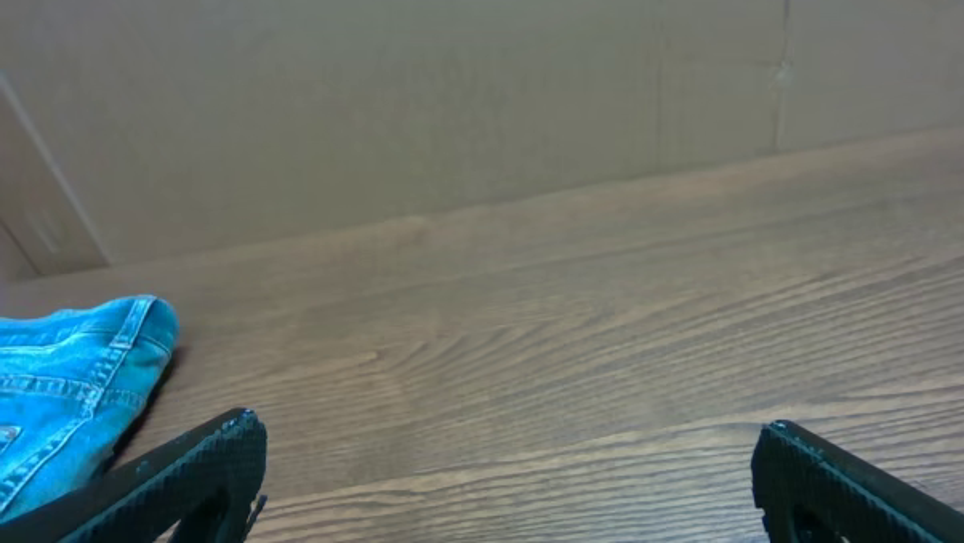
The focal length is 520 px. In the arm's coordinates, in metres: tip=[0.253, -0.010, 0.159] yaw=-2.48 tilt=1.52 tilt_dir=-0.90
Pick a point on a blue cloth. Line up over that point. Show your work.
Blue cloth: pixel (84, 357)
Spot straight below the gripper: below the picture
Error right in the picture ≈ -0.314 m
Error up in the picture ≈ 0.207 m
Picture right, in the arm's axes = (cos(yaw), sin(yaw)) = (cos(-2.48), sin(-2.48)) = (-0.789, -0.614)
Picture up, in the arm's axes = (-sin(yaw), cos(yaw)) = (0.614, -0.789)
Move = error right × picture right + error up × picture up = -0.314 × (-0.789, -0.614) + 0.207 × (0.614, -0.789) = (0.375, 0.029) m
Target = tip + move = (0.253, -0.010) + (0.375, 0.029) = (0.628, 0.019) m
Distance to move = √(0.375² + 0.029²) = 0.376 m
Lined up before moving (within 0.02 m)? 0.376 ≥ 0.02, so no
